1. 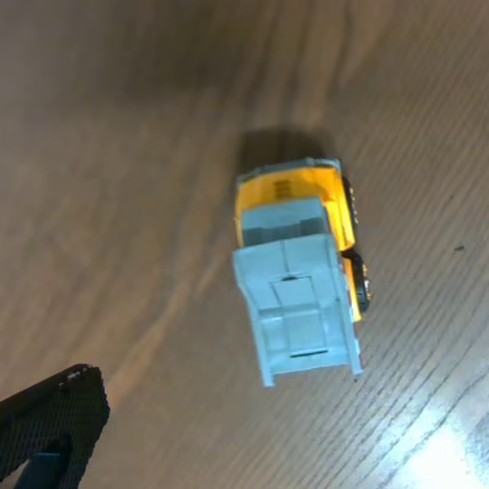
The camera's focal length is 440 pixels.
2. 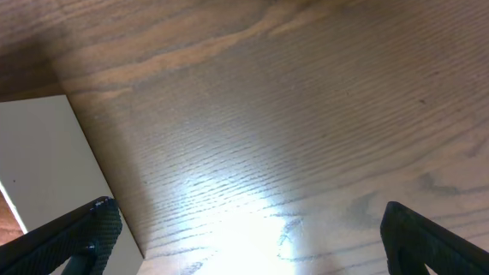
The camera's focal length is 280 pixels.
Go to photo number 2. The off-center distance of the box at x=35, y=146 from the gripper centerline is 157 mm to the left.
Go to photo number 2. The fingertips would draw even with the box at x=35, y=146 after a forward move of 104 mm.
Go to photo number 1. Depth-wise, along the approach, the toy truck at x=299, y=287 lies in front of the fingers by 93 mm.
